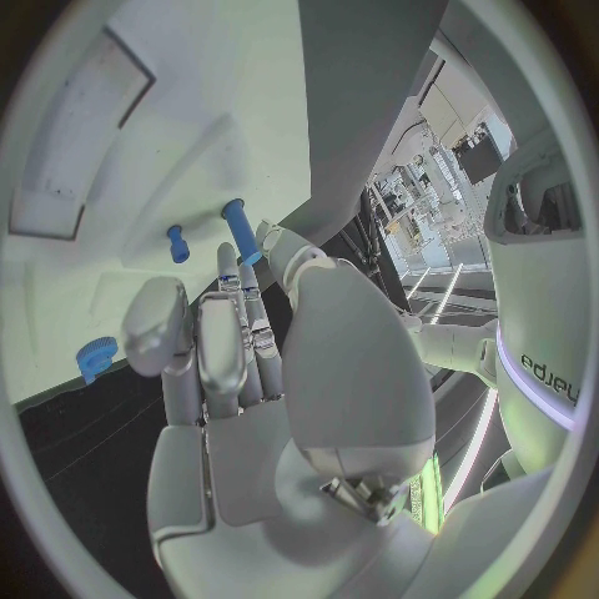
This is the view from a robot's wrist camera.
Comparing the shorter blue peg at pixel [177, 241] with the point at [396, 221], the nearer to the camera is the shorter blue peg at pixel [177, 241].
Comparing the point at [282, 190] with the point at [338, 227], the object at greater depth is the point at [338, 227].
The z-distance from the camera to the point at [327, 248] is 67 centimetres.
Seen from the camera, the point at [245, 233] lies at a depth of 12 centimetres.
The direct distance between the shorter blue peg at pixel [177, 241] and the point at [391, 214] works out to 355 centimetres.
